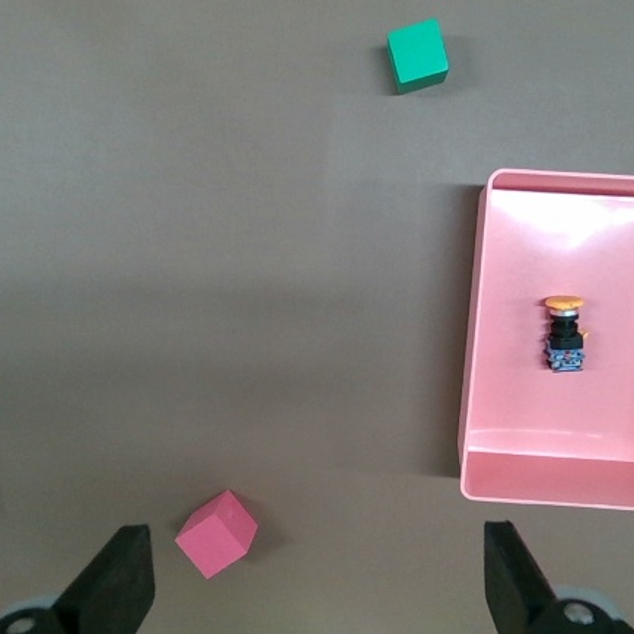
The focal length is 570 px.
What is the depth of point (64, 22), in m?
0.59
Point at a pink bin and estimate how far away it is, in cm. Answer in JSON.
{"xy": [602, 477], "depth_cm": 60.8}
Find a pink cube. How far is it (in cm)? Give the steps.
Location: (217, 535)
Edge pixels: (189, 557), (247, 511)
Size in the image = √((247 - 189)² + (557 - 511)²) = 74 px
Actual size ≈ 8.0 cm
Distance = focal length × actual size / size in the image = 570 × 8.0 / 74 = 61.6 cm
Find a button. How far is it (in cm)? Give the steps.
Location: (563, 333)
Edge pixels: (564, 296), (566, 370)
Size in the image = √((566 - 564)² + (370 - 296)²) = 74 px
Actual size ≈ 8.0 cm
Distance = focal length × actual size / size in the image = 570 × 8.0 / 74 = 61.6 cm
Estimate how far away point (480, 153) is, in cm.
59.7
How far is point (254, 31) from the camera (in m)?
0.58
